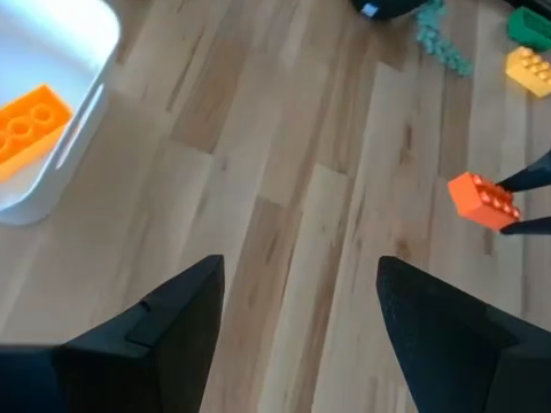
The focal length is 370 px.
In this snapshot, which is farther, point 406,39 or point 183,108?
point 406,39

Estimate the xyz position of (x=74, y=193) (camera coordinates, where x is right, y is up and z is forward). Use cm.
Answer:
(-14.1, 0.9, 25.9)

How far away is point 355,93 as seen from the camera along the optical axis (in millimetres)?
372

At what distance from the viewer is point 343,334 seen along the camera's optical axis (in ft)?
0.998

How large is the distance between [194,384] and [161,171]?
0.228 m

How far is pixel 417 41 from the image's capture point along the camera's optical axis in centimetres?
42.4

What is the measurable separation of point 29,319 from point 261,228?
0.553 ft

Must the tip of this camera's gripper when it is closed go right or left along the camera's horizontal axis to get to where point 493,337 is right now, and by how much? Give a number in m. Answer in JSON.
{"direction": "right", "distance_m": 0.028}

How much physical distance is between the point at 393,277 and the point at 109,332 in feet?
0.222

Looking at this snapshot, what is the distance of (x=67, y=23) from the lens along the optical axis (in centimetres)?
23.6

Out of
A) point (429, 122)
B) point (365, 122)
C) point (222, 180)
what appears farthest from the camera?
point (429, 122)

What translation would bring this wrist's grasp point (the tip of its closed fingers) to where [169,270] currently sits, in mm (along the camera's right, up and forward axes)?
(-86, -26, 159)

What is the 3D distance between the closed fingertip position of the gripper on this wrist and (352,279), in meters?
0.223

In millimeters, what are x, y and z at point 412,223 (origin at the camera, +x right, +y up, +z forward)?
(132, -16, 359)

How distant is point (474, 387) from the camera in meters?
0.066

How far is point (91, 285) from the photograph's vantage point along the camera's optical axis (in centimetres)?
24.8

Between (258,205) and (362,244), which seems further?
(362,244)

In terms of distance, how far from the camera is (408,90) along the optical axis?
400 millimetres

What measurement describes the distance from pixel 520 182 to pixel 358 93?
0.169 m

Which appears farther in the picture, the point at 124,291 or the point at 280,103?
the point at 280,103

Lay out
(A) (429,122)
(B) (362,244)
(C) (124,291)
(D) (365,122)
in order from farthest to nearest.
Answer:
(A) (429,122) → (D) (365,122) → (B) (362,244) → (C) (124,291)

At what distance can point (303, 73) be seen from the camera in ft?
1.165

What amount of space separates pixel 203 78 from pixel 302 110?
3.64 inches

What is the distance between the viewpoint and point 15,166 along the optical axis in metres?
0.237

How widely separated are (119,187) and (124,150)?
0.029 metres

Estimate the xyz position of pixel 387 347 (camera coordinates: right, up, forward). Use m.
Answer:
(0.096, -0.120, 0.316)

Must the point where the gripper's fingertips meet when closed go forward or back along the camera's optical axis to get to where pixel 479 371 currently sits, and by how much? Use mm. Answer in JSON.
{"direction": "back", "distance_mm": 44}
